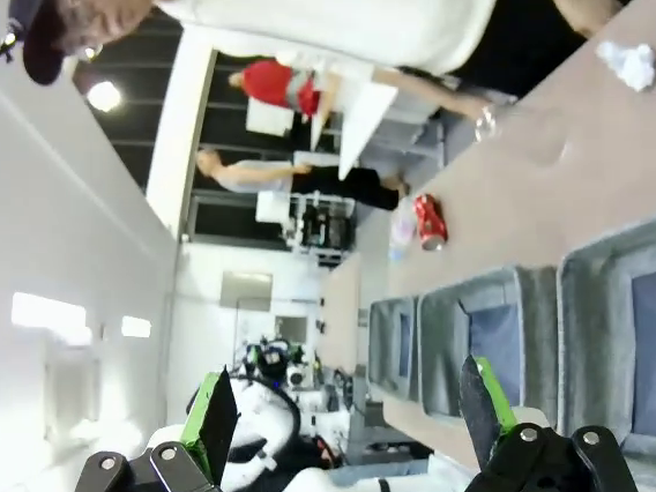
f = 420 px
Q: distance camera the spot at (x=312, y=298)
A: 564.9 centimeters
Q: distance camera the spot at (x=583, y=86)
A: 45.5 centimeters
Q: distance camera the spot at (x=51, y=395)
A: 225.9 centimeters
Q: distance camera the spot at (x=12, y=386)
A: 183.0 centimeters
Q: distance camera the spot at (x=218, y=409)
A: 12.4 centimeters
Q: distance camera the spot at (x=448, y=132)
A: 283.9 centimeters
